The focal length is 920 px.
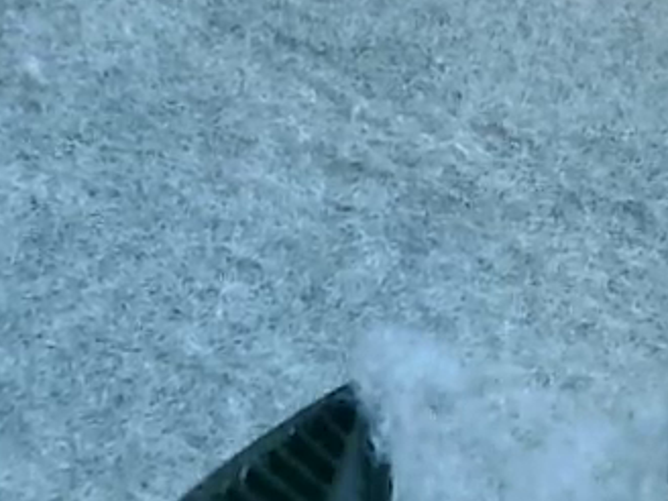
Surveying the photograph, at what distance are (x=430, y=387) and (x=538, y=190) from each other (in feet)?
0.15

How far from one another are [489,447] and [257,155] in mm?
75

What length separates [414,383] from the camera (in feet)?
0.57

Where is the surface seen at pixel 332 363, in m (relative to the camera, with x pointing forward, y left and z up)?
(0.177, 0.000, -0.022)

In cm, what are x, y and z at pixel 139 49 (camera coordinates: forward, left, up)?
(19.9, 4.0, 4.2)

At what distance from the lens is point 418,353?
6.96 inches

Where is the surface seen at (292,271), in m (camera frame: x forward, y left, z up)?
(0.183, 0.008, -0.004)

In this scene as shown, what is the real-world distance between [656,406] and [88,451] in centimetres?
10.6

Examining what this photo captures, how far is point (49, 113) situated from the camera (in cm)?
19.6

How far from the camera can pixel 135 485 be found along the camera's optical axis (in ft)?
0.57

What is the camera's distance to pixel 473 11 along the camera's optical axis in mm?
197

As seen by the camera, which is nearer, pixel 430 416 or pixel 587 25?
pixel 430 416

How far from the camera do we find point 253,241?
186 mm

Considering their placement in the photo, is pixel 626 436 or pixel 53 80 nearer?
pixel 626 436

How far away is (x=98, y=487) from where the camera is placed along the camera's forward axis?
0.17 metres

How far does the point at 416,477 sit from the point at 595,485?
0.03 metres

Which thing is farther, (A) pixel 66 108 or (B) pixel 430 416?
(A) pixel 66 108

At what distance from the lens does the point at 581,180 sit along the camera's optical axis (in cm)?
18.6

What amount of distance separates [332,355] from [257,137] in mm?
48

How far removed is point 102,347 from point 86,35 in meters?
0.07

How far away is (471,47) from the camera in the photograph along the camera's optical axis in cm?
19.5
